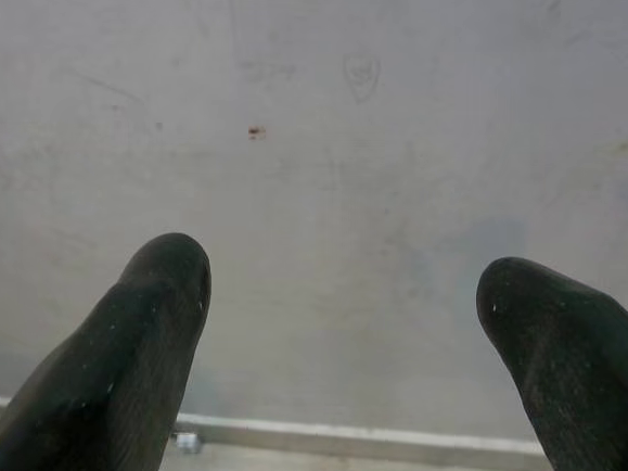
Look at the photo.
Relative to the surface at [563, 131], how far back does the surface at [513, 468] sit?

40.1 centimeters

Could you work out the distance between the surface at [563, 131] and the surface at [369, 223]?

21.3 centimeters

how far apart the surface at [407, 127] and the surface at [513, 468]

72.8 centimeters

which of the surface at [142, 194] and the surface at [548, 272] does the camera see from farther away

the surface at [142, 194]

